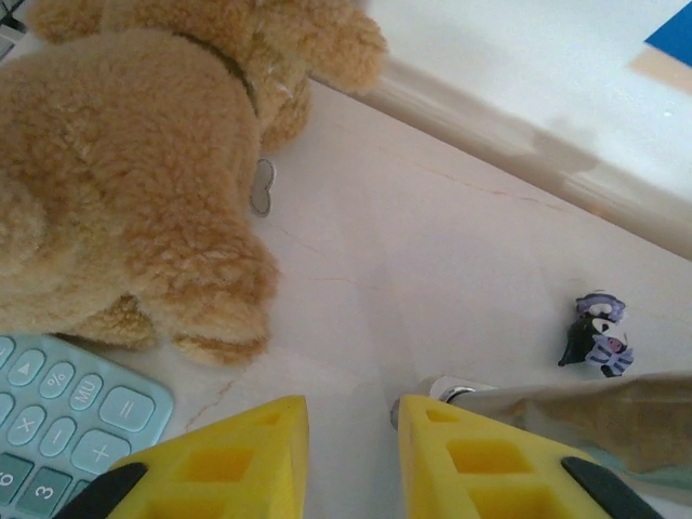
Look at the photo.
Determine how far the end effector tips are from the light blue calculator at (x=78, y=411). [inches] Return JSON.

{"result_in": 6.8}

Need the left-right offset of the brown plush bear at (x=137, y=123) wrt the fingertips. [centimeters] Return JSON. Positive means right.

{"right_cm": -7.3}

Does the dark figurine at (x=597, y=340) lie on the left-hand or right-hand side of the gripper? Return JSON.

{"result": "right"}

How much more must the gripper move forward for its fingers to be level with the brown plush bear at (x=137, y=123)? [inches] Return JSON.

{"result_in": 3.1}

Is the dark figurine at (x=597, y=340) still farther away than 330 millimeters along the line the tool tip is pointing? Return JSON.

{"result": false}

